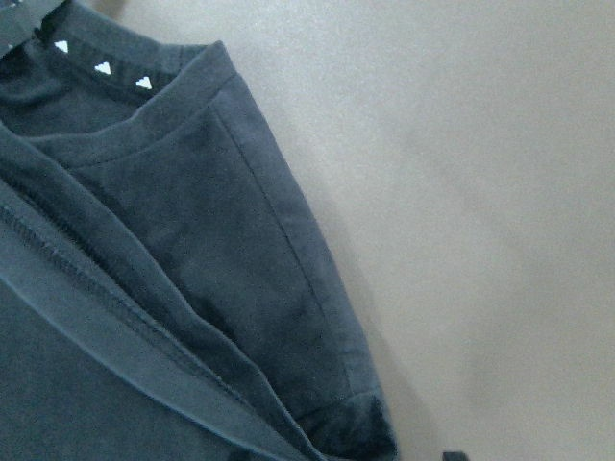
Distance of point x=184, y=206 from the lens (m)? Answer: 0.181 m
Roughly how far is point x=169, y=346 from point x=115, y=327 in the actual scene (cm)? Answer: 2.2 cm
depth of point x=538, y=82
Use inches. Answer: 6.8 in
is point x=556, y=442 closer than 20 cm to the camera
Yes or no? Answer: yes
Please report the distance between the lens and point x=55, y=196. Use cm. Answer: 18.4 cm
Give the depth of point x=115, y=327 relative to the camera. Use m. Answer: 0.168 m
